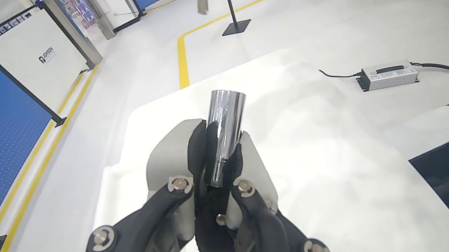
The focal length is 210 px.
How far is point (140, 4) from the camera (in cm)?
458.6
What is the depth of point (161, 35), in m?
3.306
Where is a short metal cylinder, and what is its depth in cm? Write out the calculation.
Location: (223, 135)
Opposite edges: (217, 187), (228, 90)
Span in pixels = sqrt((228 - 217)^2 + (187 - 90)^2) = 98 px
Real span: about 5.2 cm
Depth = focal length * real span / span in pixels = 210 * 5.2 / 98 = 11.1 cm
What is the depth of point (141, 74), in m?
2.619
